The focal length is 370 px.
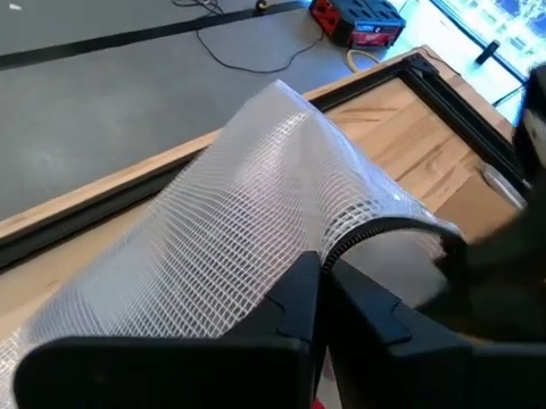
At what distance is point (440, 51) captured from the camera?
2.600m

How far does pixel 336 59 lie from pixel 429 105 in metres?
1.598

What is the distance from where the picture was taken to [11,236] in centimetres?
30.2

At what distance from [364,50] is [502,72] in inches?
50.87

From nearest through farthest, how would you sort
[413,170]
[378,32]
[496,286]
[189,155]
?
[496,286]
[189,155]
[413,170]
[378,32]

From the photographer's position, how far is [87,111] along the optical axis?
4.413 feet

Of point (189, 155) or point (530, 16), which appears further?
point (530, 16)

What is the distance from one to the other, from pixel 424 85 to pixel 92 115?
45.75 inches

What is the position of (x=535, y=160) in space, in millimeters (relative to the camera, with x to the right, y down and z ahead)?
(135, -23, 186)

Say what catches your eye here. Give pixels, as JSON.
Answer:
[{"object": "clear mesh-patterned plastic bag", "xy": [241, 205]}]

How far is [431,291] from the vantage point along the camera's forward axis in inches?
5.94

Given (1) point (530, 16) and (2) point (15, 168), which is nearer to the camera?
(2) point (15, 168)

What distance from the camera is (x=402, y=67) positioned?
668 mm

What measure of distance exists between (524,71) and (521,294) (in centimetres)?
338.5

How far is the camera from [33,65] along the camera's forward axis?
1.365 m

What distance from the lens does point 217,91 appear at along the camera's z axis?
1.641 meters

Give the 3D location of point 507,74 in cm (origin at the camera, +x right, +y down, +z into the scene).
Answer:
(182.3, -101.1, 280.9)

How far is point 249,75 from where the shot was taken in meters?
1.773
